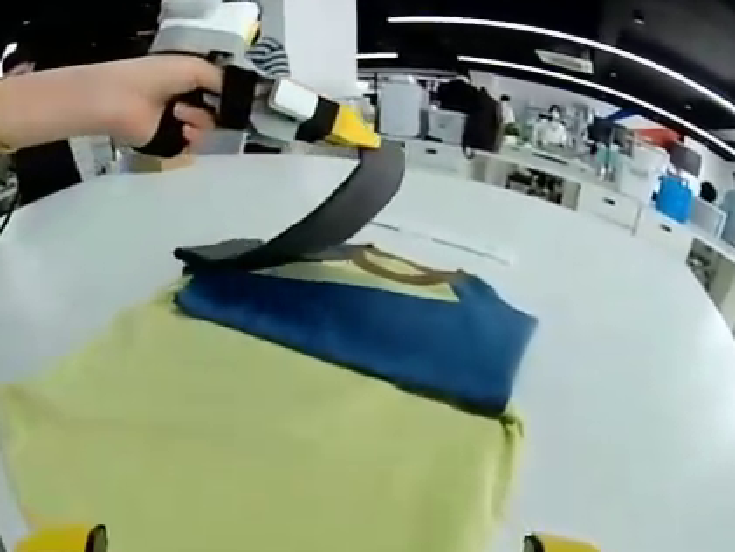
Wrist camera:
Input: Work out how far the garment located at x=259, y=488 is from the camera's viewpoint. A rough figure will do.
Output: About 16 centimeters
Input: Tell me which of point x=508, y=393 and point x=301, y=290 sits nearer to the lens.
Output: Point x=508, y=393
Input: Is the gap between the camera and point x=14, y=322 smaller than 60 centimeters?
Output: Yes
Input: Compute the norm of the vector from point x=201, y=355 to the garment located at x=259, y=488. A rough figure will do.
Output: About 13 centimeters
Input: What's the camera's distance to point x=428, y=420? A rough figure will do.
Output: About 22 centimeters
